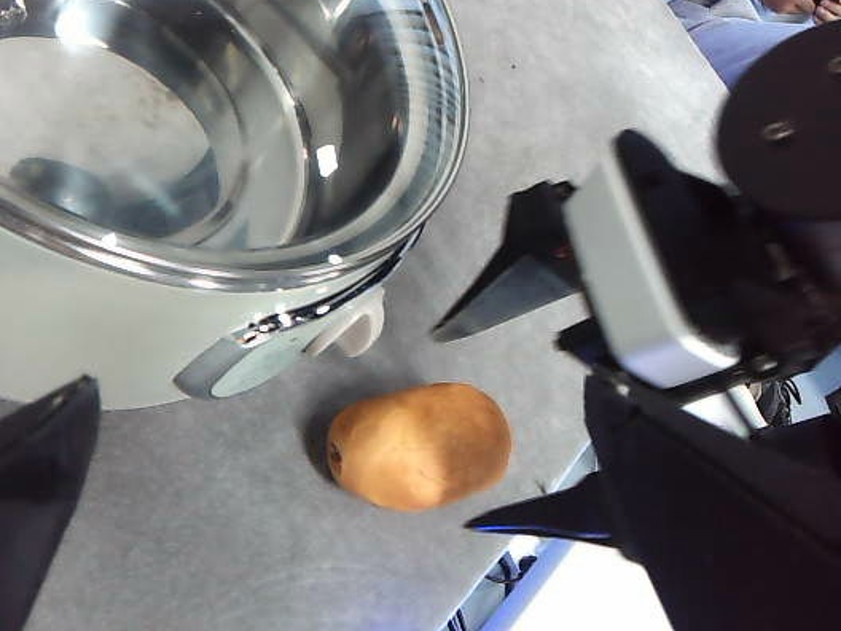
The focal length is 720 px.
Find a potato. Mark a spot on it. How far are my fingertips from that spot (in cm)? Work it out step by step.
Where the fingertips would meet: pixel (342, 395), depth ≈ 13.3 cm
Potato: pixel (414, 448), depth ≈ 33.0 cm
Ahead = object depth − fingertip depth = 33.0 − 13.3 = 19.7 cm
Right of the fingertips ≈ 3.3 cm
Down from the fingertips ≈ 6.4 cm
Distance = √(ahead² + right² + down²) = √(19.7² + 3.3² + 6.4²) = 21.0 cm
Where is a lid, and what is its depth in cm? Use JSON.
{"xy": [174, 120], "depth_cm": 37.2}
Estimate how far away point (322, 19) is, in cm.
34.4
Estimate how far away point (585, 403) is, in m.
0.133
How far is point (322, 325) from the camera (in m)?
0.250
